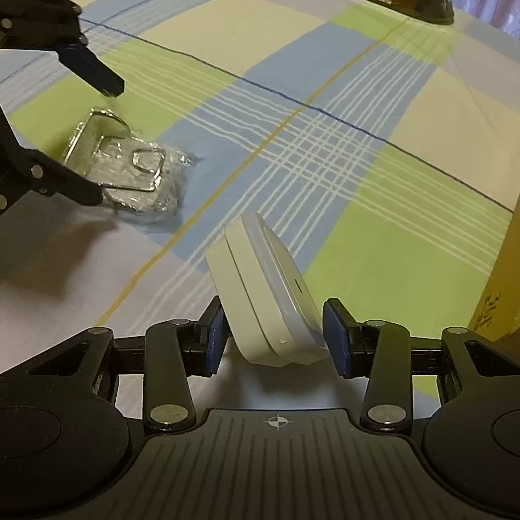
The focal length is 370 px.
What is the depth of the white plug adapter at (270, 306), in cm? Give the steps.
Real size ~ 5.6 cm
Edges: (235, 219), (293, 364)
Size in the image = sqrt((293 - 235)**2 + (364 - 219)**2) = 156 px
Depth = focal length * real size / size in the image = 370 * 5.6 / 156 = 13.3 cm
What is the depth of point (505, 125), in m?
0.33
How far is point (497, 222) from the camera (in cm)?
25.2
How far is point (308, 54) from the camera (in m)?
0.35
